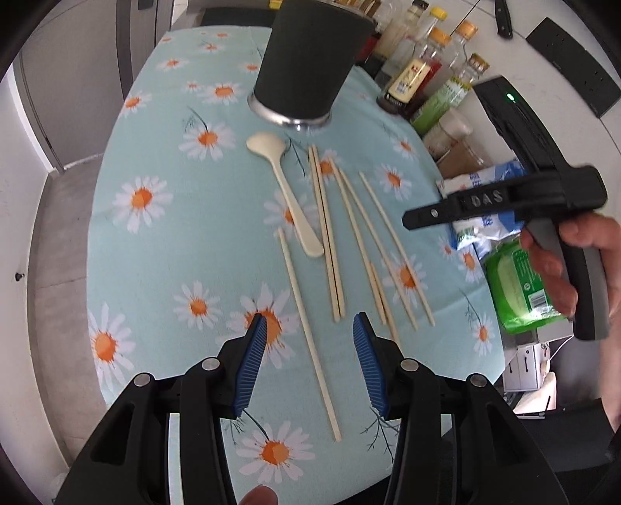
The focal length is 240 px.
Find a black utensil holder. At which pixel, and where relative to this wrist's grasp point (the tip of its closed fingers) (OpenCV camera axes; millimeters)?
(311, 58), offset (-1, -240, 50)

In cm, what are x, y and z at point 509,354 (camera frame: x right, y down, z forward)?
(31.9, 15.4, 26.7)

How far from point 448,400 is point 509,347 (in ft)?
1.172

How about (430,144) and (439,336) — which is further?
(430,144)

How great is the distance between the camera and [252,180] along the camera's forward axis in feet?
0.718

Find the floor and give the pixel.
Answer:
[58,241]

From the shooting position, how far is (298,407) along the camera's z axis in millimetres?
161

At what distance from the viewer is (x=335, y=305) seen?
200 mm

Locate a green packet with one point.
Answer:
(520, 284)

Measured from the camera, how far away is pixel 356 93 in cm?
35.6

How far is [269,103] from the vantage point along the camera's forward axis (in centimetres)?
24.3

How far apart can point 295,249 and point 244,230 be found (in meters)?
0.047

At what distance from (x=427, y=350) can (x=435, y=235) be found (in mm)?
147

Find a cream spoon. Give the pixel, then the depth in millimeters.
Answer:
(285,187), 223 millimeters

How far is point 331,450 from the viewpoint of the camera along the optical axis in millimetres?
153

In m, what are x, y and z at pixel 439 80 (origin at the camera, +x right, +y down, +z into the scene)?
(0.228, -0.319, 0.293)

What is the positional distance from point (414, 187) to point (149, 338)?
0.346 m

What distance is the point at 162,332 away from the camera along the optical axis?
0.148 m

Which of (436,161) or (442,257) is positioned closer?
(442,257)

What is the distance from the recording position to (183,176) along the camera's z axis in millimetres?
196

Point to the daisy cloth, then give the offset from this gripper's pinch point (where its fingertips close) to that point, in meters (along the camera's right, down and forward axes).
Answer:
(163, 241), offset (-0.123, -0.050, 0.040)

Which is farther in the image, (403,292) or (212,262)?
(403,292)
